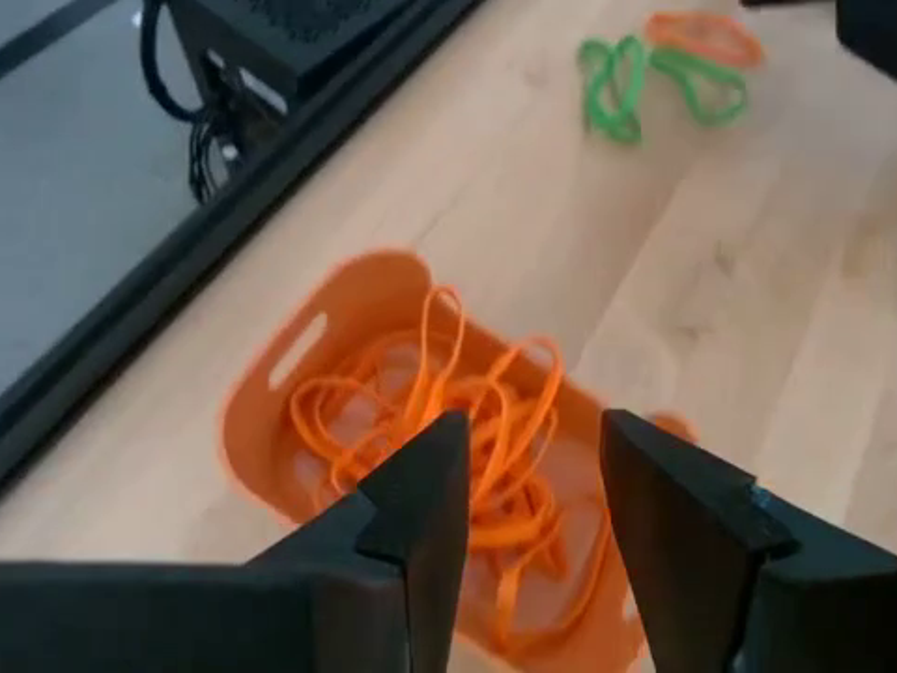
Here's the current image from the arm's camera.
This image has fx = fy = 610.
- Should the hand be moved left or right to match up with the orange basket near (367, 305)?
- left
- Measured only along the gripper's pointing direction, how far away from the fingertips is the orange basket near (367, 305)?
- about 134 millimeters
